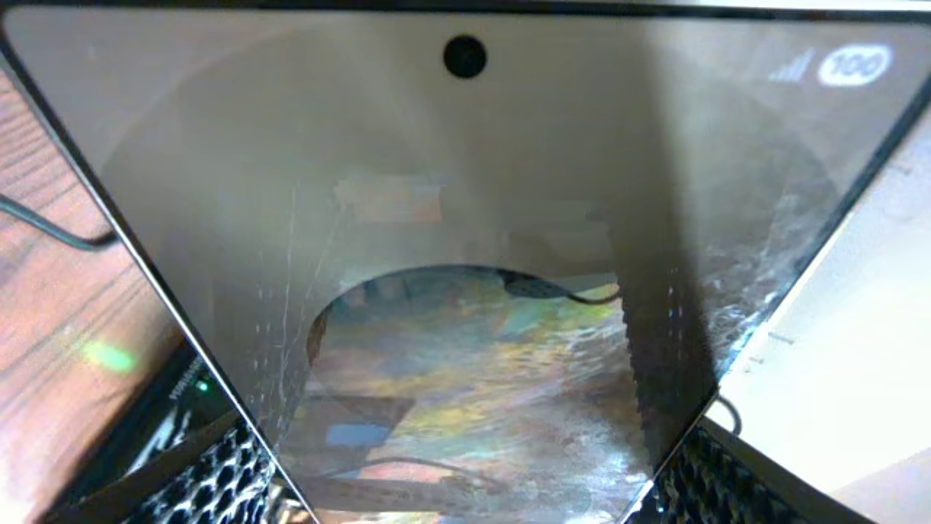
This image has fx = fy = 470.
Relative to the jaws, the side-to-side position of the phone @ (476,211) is 0.2 cm right.
